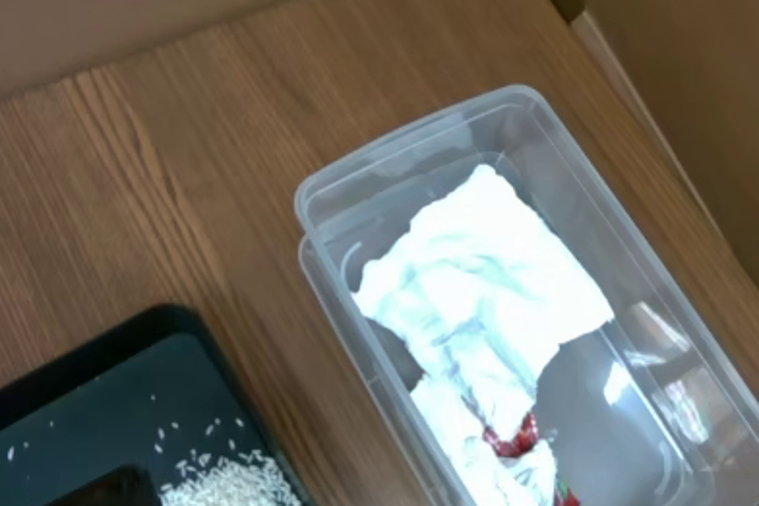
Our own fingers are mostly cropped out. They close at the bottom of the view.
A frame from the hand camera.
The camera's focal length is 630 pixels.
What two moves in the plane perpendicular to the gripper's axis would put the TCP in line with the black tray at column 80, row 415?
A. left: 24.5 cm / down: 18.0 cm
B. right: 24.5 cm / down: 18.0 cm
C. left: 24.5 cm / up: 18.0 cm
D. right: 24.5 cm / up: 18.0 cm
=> A. left: 24.5 cm / down: 18.0 cm
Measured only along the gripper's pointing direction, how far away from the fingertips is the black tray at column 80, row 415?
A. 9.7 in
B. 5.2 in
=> A. 9.7 in
